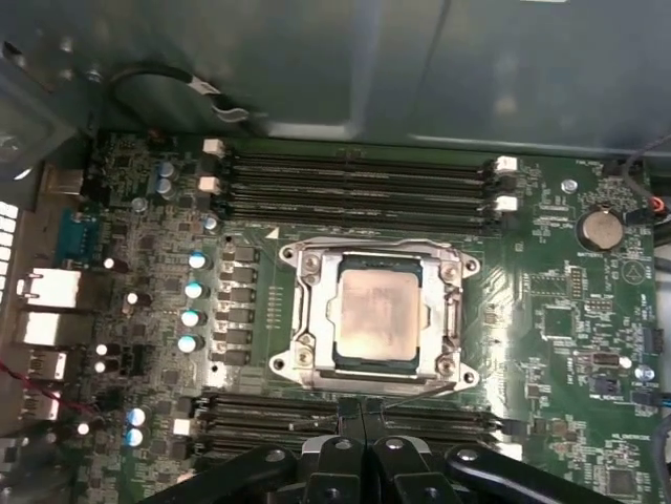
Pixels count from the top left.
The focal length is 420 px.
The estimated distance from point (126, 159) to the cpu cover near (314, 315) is 13.3cm.
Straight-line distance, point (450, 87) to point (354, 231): 8.2cm.
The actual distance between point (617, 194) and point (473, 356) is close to 11.7cm.
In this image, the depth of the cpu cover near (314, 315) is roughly 20.5cm.
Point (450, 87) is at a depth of 17.2cm.
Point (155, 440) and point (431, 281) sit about 15.6cm from each other.
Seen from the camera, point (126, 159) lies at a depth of 22.5cm.
